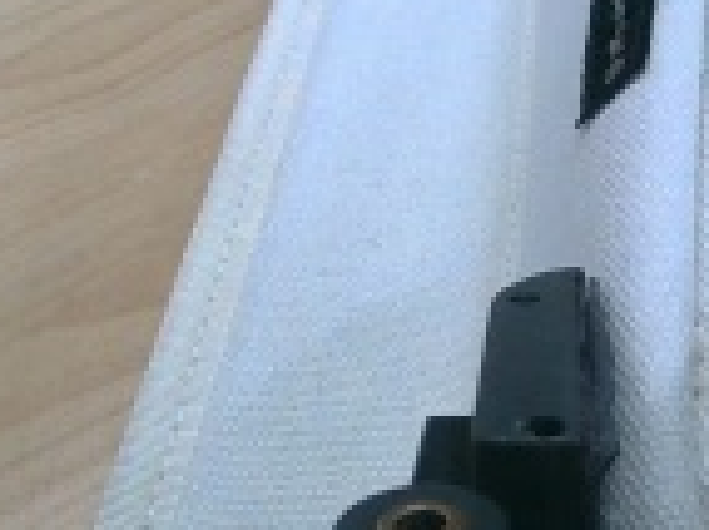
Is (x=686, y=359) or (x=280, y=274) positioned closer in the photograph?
(x=686, y=359)

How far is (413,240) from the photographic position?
20.8 centimetres

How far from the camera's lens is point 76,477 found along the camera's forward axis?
7.29 inches

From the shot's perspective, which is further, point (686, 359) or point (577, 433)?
point (686, 359)

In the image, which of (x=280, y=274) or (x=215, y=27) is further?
(x=215, y=27)

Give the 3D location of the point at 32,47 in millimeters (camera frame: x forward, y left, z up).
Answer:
(245, 63, 43)

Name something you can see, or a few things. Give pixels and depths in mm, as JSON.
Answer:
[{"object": "pencil case", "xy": [418, 284], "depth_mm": 202}]

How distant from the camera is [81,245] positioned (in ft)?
0.704

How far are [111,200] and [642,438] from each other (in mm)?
145

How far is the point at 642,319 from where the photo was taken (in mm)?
110

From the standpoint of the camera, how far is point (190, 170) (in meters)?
0.229

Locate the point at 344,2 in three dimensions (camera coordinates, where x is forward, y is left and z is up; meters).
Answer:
(0.252, 0.001, 0.058)

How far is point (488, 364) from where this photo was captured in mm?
94

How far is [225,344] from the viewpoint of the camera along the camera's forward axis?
0.198 m

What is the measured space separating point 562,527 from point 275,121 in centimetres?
16.1

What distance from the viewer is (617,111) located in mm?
146

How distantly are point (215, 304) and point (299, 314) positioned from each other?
0.049ft

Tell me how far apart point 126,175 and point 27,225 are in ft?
0.068
